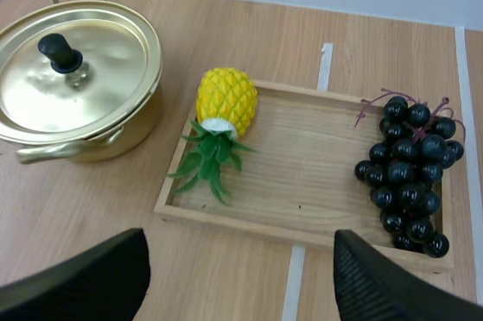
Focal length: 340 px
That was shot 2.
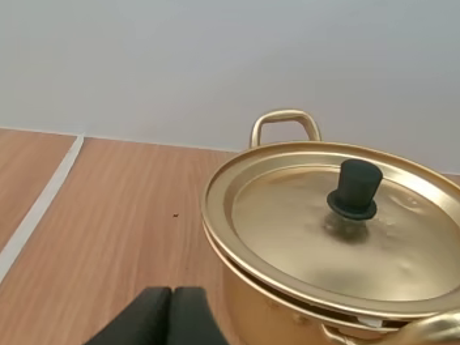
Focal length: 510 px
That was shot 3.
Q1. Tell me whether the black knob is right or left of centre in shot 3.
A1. right

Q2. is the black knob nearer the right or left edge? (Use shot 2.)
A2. left

